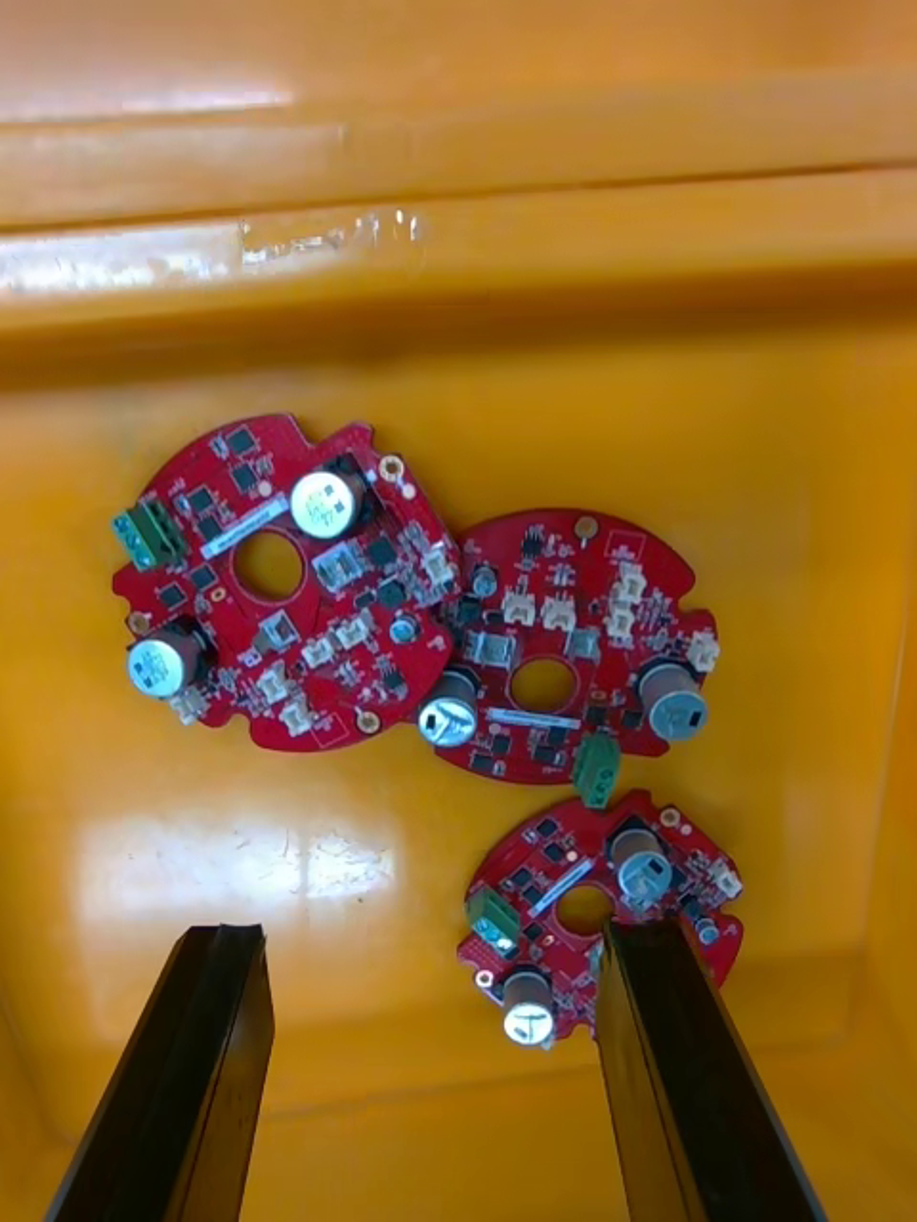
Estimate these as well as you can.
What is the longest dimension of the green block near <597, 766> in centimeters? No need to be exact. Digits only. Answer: 2
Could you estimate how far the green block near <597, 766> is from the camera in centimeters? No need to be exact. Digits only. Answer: 22
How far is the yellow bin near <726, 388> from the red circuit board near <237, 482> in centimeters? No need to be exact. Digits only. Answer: 13
